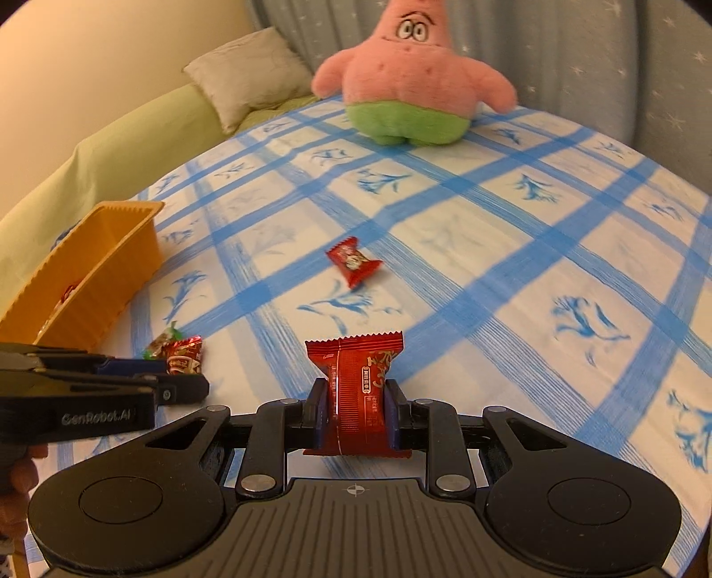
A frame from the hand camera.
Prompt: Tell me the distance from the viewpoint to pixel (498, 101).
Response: 30.6 centimeters

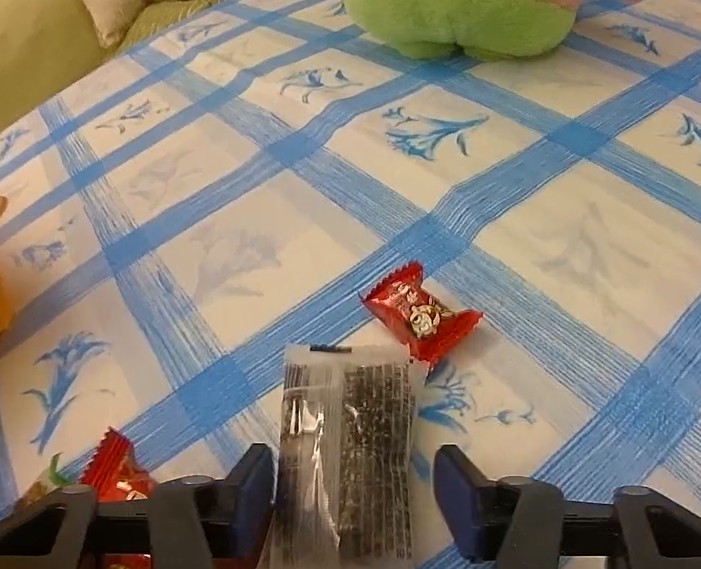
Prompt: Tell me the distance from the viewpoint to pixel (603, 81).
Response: 30.1 centimeters

